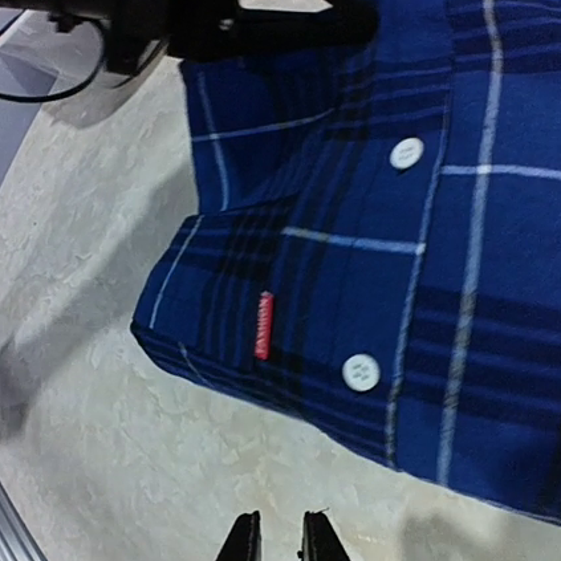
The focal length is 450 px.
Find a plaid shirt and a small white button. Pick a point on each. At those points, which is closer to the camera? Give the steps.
Plaid shirt: pixel (513, 273), depth ≈ 12.5 cm
Small white button: pixel (360, 368), depth ≈ 15.1 cm
Compare the depths: 12.5 < 15.1
Closer: plaid shirt
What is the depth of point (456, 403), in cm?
13.6
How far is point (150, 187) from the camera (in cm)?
36.4
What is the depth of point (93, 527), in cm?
31.0
